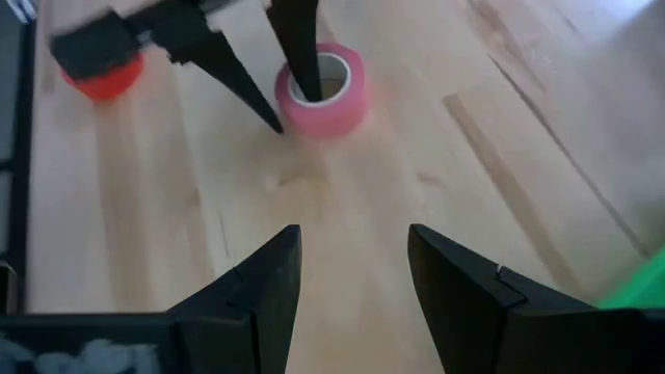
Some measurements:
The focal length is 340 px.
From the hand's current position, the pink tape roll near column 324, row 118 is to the left.
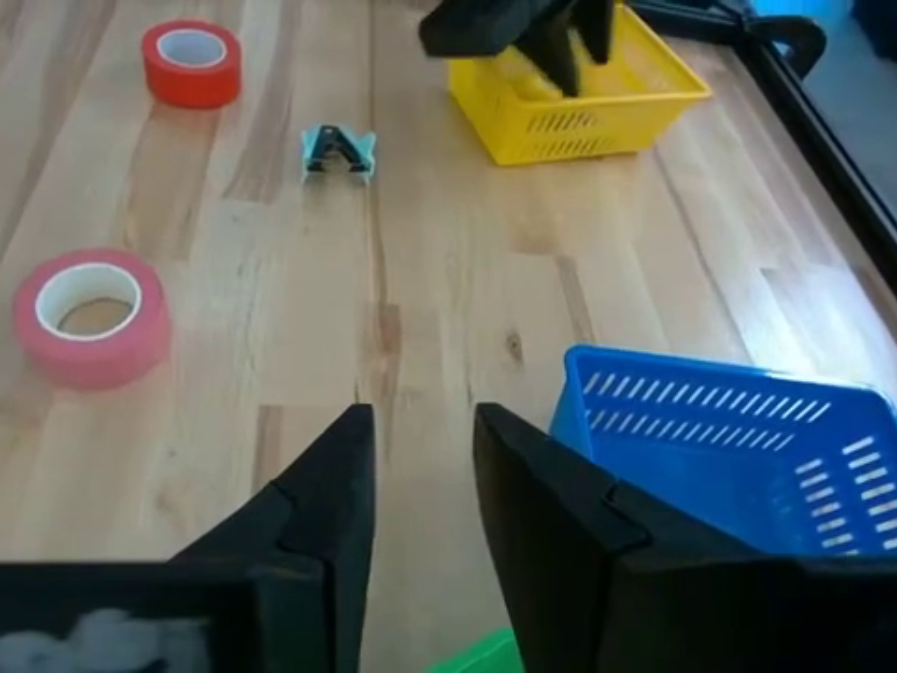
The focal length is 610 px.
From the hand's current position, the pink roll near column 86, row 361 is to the left.
